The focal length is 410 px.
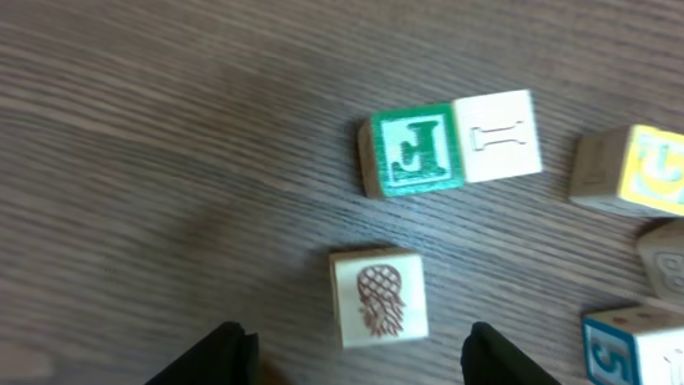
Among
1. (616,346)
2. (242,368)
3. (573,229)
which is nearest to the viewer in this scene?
(242,368)

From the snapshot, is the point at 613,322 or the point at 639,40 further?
the point at 639,40

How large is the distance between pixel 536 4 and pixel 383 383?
0.177 metres

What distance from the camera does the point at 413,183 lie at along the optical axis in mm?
139

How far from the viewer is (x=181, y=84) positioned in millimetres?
164

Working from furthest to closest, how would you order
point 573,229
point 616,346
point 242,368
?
point 573,229
point 616,346
point 242,368

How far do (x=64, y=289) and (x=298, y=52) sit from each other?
0.132 metres

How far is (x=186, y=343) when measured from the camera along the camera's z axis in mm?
159

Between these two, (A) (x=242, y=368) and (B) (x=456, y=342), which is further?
(B) (x=456, y=342)

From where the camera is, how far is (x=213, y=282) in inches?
6.35

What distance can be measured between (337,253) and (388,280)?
30mm

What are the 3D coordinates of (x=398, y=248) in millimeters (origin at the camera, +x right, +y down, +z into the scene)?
(22, 22, 160)

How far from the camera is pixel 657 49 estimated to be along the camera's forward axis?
0.185m

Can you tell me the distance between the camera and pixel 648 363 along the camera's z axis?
0.144m

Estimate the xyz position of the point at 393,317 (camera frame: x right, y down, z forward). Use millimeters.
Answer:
(17, 43, 137)

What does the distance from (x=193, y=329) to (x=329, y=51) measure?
4.95 inches

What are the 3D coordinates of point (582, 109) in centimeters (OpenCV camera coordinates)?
(10.7, -3.7, 17.9)

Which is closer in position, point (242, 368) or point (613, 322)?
point (242, 368)

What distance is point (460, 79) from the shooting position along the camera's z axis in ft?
0.573

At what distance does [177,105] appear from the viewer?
0.164 m

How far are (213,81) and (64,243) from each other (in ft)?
0.283

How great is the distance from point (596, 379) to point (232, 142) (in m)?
0.182

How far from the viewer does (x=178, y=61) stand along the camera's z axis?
0.540ft
